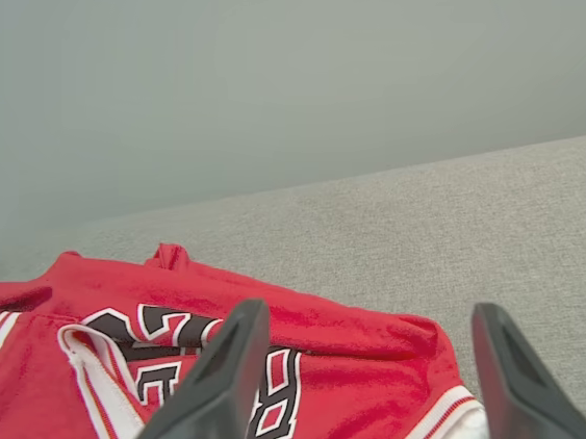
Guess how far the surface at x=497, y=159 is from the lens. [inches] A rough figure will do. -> It's about 17 inches away.
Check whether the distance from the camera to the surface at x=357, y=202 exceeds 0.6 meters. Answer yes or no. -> no
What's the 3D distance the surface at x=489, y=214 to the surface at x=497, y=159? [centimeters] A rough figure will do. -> 11 centimeters or so.
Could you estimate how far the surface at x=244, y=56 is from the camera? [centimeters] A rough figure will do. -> 64 centimeters from the camera.
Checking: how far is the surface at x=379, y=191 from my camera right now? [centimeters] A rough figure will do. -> Estimated at 43 centimeters.
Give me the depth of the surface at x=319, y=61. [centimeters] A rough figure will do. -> Approximately 62 centimeters.
